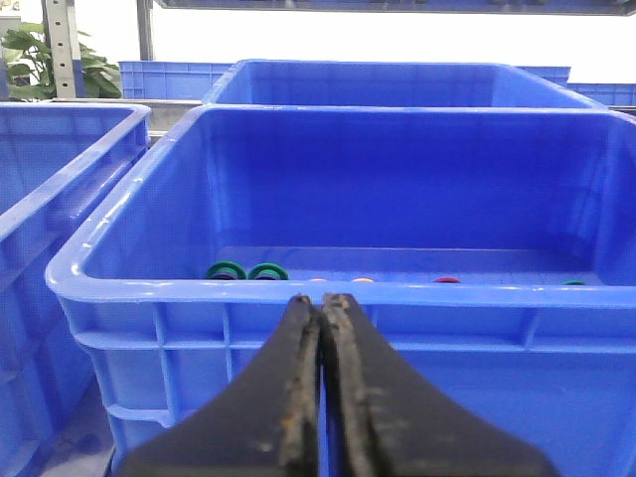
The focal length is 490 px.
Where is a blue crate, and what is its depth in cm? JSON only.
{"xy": [254, 81], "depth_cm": 78.7}
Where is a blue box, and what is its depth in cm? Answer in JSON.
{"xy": [557, 75], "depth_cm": 149.9}
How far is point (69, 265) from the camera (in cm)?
21.9
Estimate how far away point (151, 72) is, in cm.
145.3
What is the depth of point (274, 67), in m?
0.778
